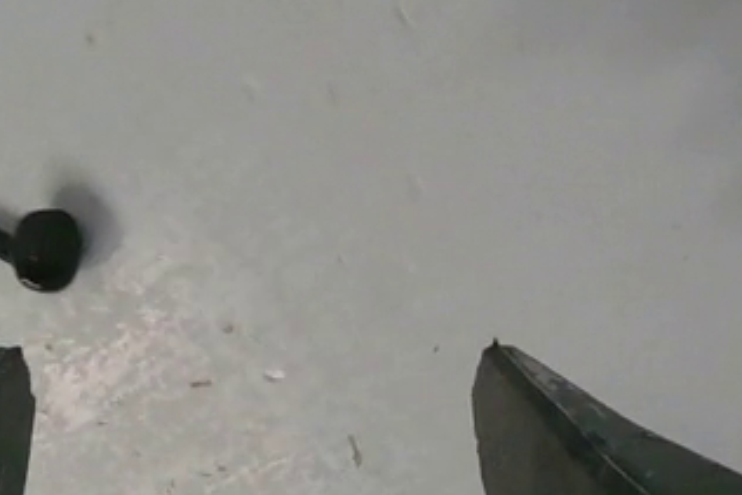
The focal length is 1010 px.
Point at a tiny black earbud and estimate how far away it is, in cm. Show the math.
Pixel: (45, 242)
Opposite edges: (23, 219), (43, 291)
Apparent span = √((43 − 23)² + (291 − 219)²) = 75 px
Physical span ≈ 1.6 cm
Distance from the camera = focal length × physical span ÷ apparent span = 1010 × 1.6 ÷ 75 = 21.5 cm
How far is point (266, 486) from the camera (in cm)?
22.6
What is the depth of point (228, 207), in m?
0.20
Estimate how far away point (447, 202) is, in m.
0.18
